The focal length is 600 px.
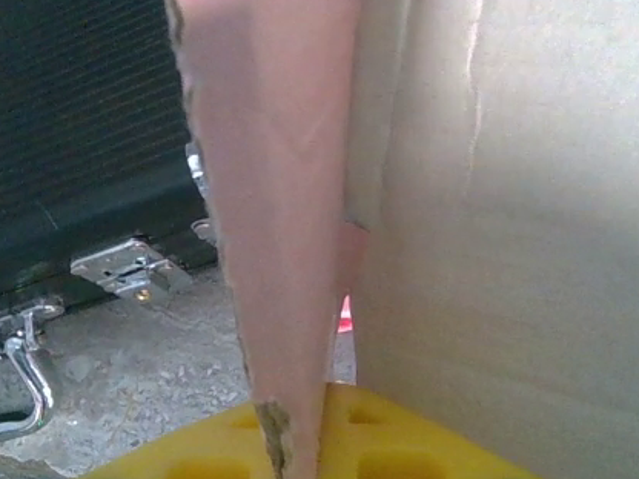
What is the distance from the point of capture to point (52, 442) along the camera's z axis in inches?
8.77

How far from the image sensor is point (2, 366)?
0.238 meters

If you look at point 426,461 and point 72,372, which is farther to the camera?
point 72,372

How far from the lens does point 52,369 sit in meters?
0.224

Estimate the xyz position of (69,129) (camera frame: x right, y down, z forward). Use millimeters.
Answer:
(-80, -35, 186)

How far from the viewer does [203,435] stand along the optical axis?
0.076m

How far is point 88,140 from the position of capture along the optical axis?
0.599 feet

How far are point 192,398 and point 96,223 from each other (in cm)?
7.4

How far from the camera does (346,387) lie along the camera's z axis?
89 mm

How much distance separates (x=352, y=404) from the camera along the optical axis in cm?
8.5

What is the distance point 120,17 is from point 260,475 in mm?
177

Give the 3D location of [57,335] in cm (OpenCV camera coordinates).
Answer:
(-10.5, 3.8, 23.8)

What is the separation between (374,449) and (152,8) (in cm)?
17.2

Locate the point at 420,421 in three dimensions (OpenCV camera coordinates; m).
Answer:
(0.013, 0.024, 0.081)

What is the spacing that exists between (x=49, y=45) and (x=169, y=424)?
0.460 feet

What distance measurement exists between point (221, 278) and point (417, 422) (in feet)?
0.514

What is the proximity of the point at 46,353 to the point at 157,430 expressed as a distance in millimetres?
51

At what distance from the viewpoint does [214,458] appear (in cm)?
7.2

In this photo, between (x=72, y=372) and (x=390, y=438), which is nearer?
(x=390, y=438)

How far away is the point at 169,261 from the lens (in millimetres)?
198
